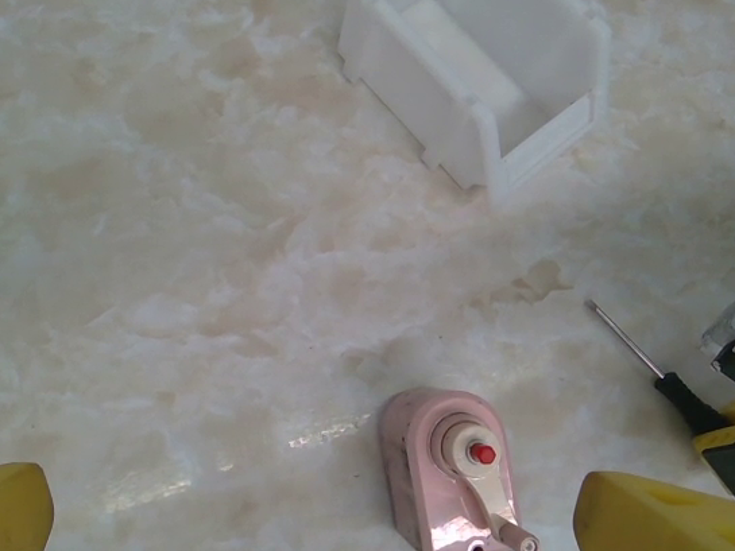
Is the part of the low-walled translucent plastic bin @ (490, 62) lost if only the right half of the frame is kept?
Options: yes | no
-> no
Imagine arms parked at each side of the frame. Which arm, left or right, would need to stretch more to reach the low-walled translucent plastic bin @ (490, 62)?
Options: right | left
-> left
